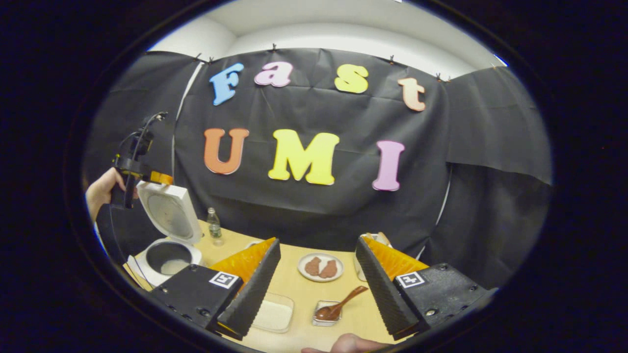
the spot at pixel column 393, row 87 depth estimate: 75.3 cm
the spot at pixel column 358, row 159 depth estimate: 84.2 cm
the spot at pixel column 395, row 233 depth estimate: 86.6 cm
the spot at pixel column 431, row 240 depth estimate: 79.6 cm
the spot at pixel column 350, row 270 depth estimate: 59.4 cm
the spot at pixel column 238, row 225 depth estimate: 89.4 cm
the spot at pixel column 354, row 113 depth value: 80.9 cm
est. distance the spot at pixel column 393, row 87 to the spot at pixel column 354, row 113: 37.3 cm
